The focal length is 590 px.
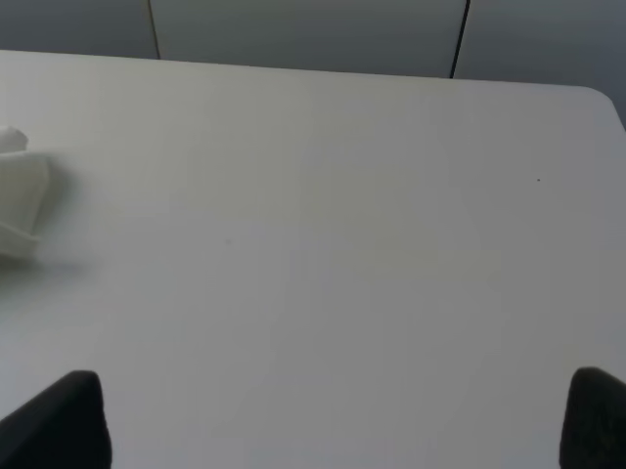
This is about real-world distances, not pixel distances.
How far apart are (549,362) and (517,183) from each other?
0.175 metres

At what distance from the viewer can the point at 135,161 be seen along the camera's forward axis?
51.9 cm

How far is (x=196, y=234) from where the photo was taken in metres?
0.470

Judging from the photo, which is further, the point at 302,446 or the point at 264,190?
the point at 264,190

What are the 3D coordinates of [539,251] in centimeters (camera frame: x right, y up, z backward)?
(17.7, -1.2, -47.4)

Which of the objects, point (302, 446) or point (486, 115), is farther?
point (486, 115)

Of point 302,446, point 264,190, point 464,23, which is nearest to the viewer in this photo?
point 302,446

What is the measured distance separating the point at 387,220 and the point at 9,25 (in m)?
0.531

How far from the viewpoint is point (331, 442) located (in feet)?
1.205

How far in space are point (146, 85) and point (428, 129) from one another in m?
0.279

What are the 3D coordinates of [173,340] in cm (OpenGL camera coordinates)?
(-9.7, -7.1, -40.9)

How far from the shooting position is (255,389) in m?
0.388

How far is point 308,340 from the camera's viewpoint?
413mm

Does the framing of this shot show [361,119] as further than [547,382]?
Yes

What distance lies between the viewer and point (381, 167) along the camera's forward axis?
527 mm

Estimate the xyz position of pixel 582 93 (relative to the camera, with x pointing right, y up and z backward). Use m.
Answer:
(0.269, 0.144, -0.605)

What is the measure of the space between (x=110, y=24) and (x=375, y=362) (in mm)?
526

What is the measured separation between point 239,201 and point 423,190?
0.516ft

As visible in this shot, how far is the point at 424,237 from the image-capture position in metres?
0.477

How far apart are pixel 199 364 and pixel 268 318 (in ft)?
0.190

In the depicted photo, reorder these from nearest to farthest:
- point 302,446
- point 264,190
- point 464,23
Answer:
point 302,446
point 264,190
point 464,23

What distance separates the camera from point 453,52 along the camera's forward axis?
695 millimetres

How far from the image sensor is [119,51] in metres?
0.724
